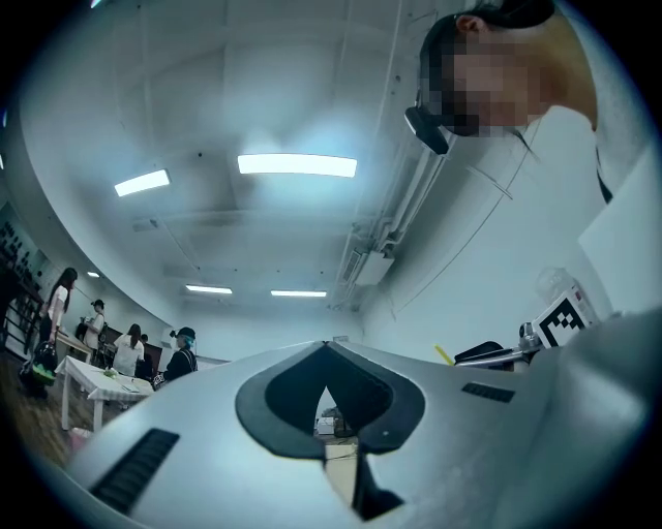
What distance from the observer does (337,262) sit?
11.970 feet

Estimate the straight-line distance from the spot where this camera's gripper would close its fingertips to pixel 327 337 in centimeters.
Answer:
471.6

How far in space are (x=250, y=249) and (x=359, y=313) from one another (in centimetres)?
370.8

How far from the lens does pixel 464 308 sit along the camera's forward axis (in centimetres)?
147.0

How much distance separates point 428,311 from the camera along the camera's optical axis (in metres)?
2.059

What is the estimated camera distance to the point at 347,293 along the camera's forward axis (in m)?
4.155

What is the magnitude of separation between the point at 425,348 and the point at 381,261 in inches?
64.01

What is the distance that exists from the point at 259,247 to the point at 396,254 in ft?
9.241

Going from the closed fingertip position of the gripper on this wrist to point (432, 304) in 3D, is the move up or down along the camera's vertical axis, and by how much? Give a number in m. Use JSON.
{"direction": "down", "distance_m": 0.540}

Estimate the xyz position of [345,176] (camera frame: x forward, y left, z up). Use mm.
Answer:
(1493, -172, 918)

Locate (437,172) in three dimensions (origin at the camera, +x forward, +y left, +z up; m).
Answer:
(1.410, -1.222, 1.048)

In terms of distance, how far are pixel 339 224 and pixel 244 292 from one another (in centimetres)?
345.2

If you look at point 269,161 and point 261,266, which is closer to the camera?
point 269,161

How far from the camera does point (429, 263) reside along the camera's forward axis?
2.093 meters

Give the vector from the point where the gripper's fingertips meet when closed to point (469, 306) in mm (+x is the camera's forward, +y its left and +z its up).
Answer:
(1309, -1615, -443)

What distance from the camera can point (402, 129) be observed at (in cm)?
170.4

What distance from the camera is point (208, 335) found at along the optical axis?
143.83 inches

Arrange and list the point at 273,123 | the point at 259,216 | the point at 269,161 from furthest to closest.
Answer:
1. the point at 259,216
2. the point at 273,123
3. the point at 269,161

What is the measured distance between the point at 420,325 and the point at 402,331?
519mm

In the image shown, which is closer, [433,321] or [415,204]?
[415,204]

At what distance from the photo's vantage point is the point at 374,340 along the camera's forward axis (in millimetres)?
3667

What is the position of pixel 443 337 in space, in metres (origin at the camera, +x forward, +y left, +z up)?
(1.733, -1.554, -1.008)

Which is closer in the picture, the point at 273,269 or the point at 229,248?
the point at 229,248

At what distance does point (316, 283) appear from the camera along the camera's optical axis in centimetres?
420.5

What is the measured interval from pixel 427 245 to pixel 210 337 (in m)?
5.737

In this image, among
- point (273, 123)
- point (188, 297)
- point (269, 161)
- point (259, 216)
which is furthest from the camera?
point (188, 297)

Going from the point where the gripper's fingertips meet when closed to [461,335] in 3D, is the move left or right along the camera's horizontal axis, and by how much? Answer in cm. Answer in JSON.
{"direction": "right", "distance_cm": 160.2}
